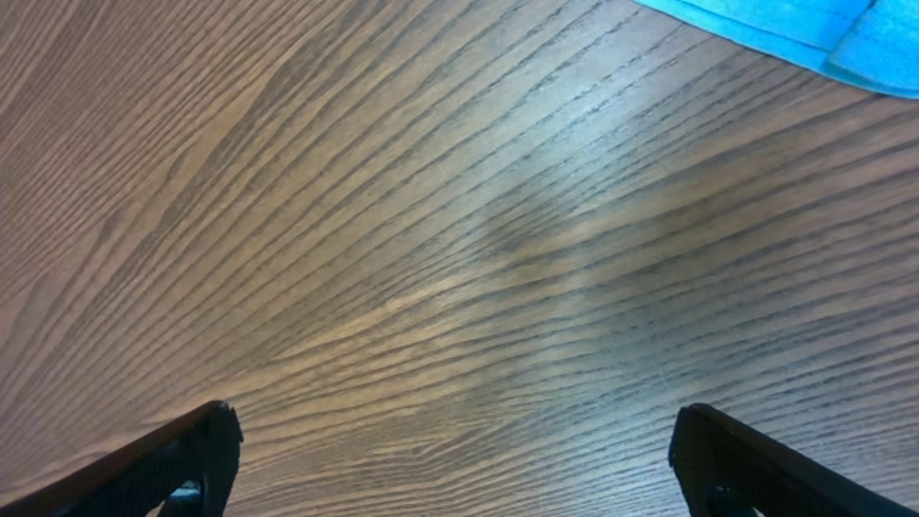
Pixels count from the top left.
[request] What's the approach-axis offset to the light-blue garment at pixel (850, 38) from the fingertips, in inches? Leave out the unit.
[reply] 2.9
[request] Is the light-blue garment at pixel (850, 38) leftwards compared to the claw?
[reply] No.
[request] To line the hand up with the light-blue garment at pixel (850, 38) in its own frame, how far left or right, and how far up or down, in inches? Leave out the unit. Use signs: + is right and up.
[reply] (4.4, 2.9)
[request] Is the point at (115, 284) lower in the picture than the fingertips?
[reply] No.
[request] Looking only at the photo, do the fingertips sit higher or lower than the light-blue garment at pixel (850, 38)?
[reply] Lower.
